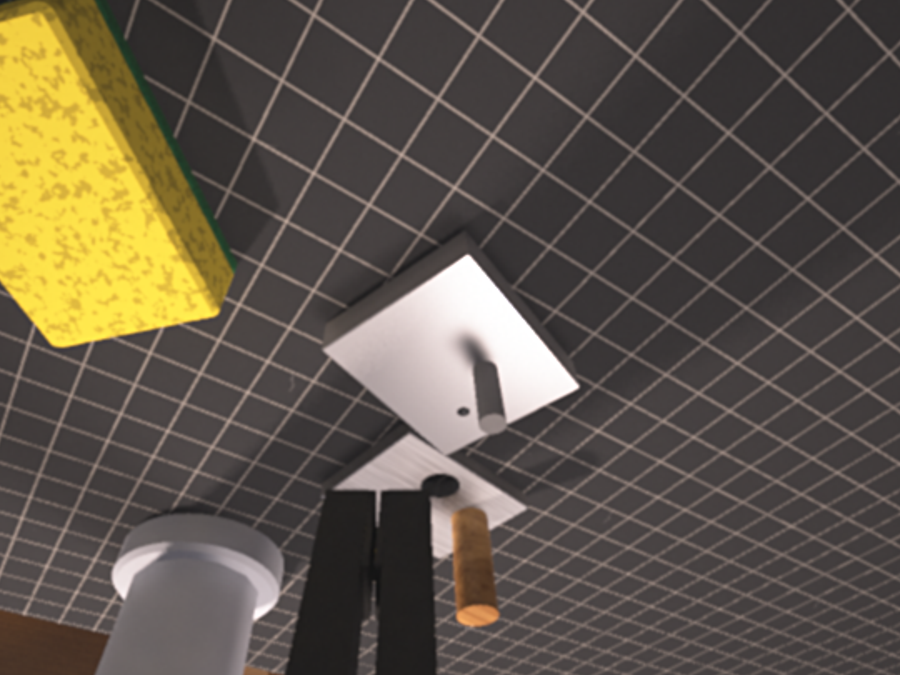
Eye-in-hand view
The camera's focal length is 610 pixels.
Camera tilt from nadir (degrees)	39°
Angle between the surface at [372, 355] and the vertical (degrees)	90°
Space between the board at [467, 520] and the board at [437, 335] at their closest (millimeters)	5 mm
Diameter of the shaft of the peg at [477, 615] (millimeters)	19 mm
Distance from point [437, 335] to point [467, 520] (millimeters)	120 mm
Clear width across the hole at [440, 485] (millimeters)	20 mm
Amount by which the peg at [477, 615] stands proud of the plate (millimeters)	52 mm
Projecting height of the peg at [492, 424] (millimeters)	29 mm
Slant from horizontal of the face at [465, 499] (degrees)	2°
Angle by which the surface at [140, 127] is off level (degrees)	90°
